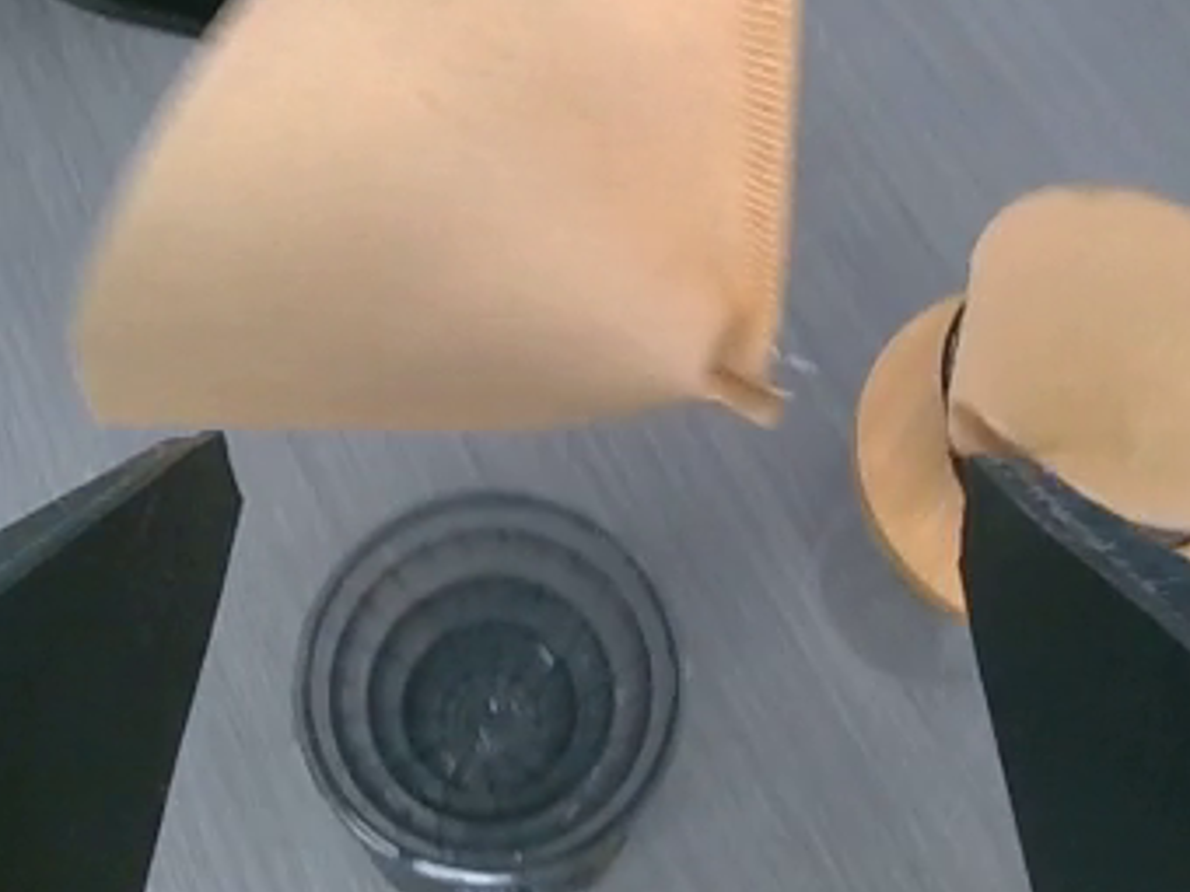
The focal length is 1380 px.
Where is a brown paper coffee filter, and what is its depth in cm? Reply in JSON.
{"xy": [456, 180], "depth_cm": 17.8}
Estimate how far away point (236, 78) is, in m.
0.17
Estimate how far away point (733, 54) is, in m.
0.19
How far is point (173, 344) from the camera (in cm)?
18.4
